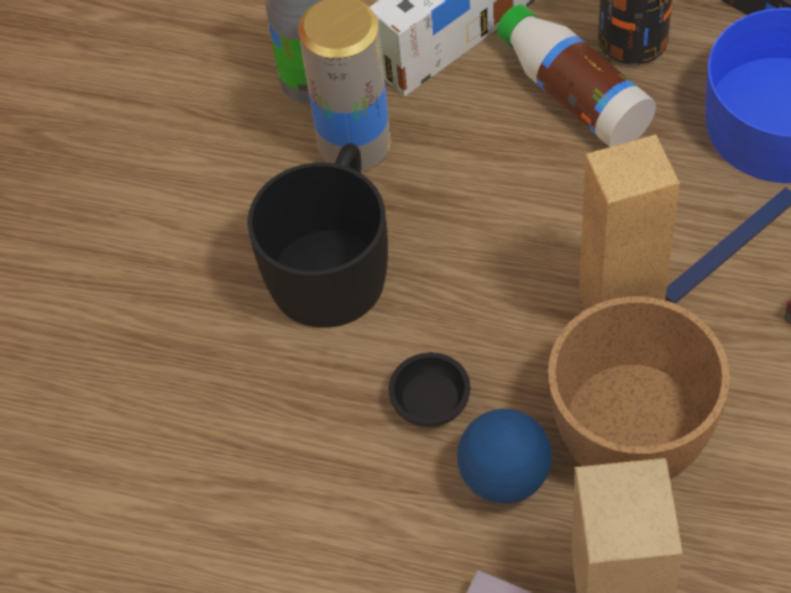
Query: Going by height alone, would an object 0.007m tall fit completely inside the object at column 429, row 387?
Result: Yes.
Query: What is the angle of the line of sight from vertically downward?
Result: 33°.
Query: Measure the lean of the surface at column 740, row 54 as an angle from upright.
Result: 4°.
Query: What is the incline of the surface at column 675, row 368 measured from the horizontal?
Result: 76°.
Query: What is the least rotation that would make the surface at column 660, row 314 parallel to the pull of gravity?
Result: 2°.
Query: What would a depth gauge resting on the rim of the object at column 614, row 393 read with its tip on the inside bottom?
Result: 0.064m.
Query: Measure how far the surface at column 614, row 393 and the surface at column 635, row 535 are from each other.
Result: 0.195m.
